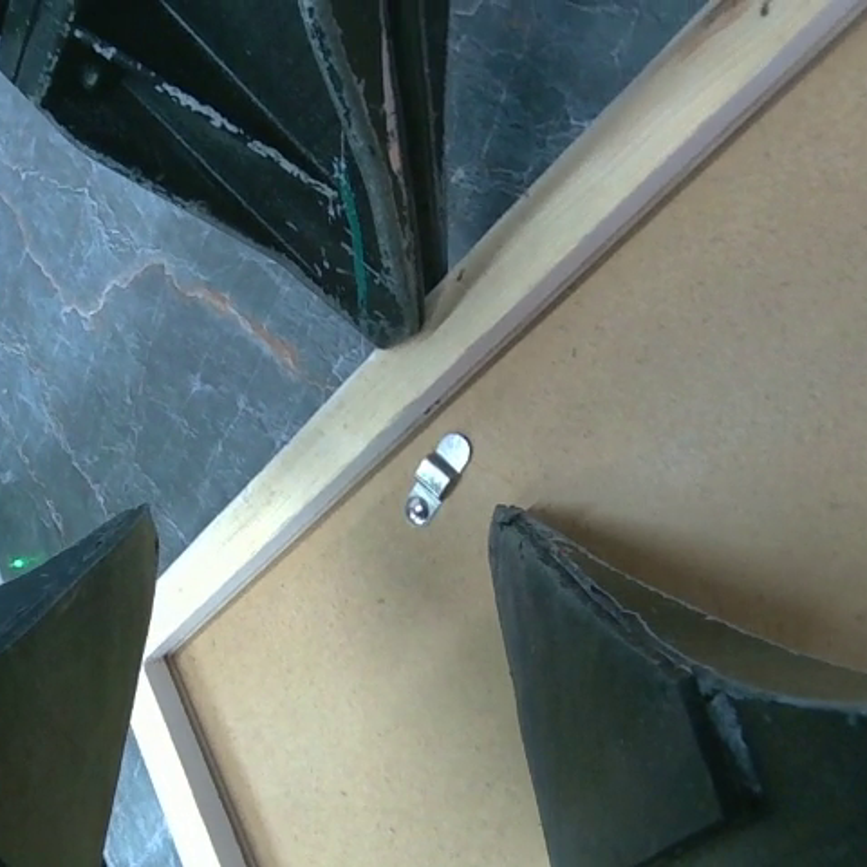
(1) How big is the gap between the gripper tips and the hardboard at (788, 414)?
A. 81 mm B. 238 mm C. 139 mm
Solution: A
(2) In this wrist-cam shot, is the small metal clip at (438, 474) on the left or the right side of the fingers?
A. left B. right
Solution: B
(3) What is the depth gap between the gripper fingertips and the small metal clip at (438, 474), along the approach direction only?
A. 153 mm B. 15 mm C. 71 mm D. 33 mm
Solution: B
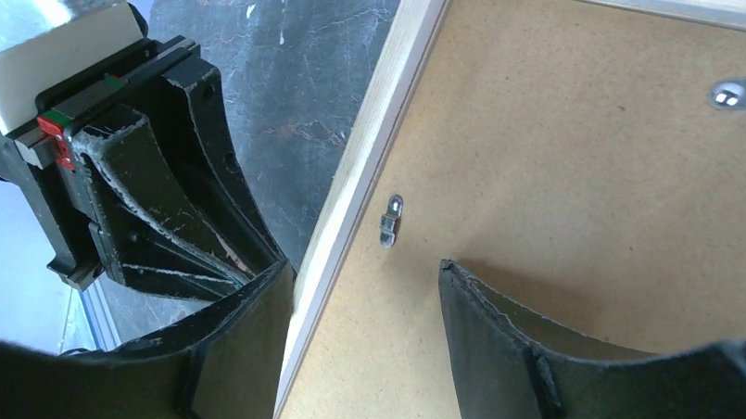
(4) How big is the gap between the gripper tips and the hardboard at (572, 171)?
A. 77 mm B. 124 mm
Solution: A
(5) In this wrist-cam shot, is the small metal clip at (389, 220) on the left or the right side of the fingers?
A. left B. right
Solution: B
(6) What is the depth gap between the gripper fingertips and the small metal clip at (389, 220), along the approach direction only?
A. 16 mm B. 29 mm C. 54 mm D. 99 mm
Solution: B
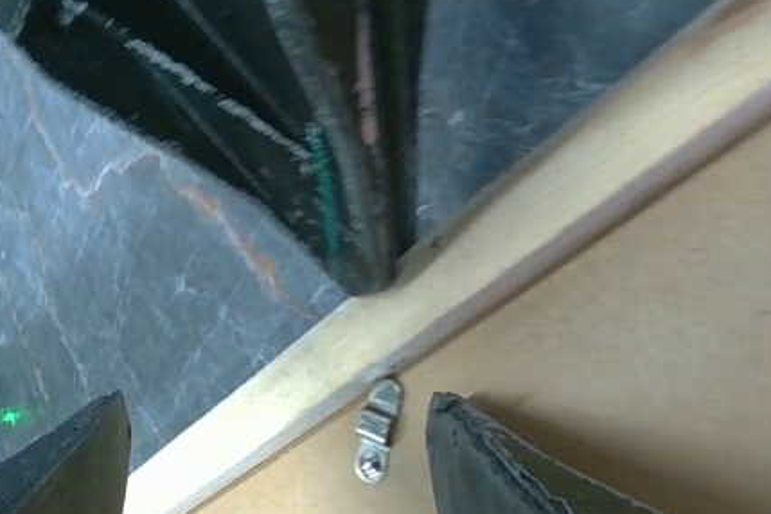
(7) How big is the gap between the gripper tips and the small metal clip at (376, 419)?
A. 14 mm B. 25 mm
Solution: B
